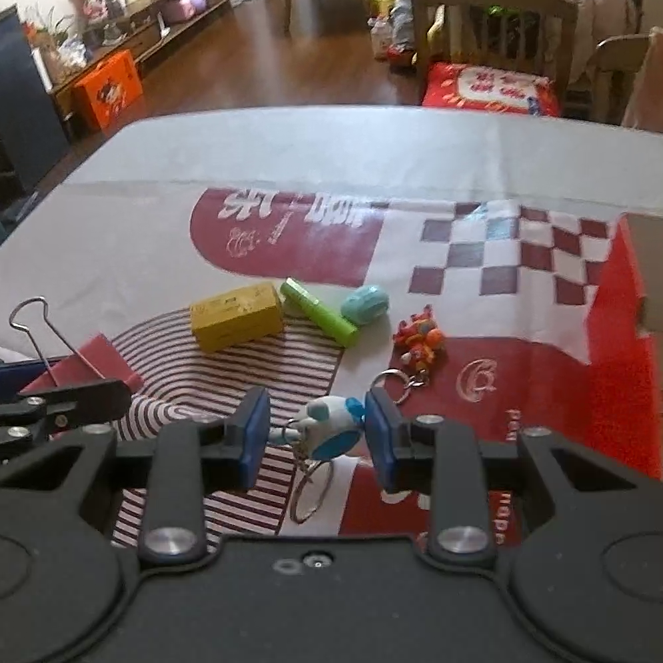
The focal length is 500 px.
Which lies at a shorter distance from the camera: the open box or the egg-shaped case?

open box

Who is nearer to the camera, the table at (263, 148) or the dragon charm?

dragon charm

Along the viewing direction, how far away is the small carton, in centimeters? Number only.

38.2

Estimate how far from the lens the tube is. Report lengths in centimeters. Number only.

38.7

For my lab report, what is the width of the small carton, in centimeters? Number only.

4.4

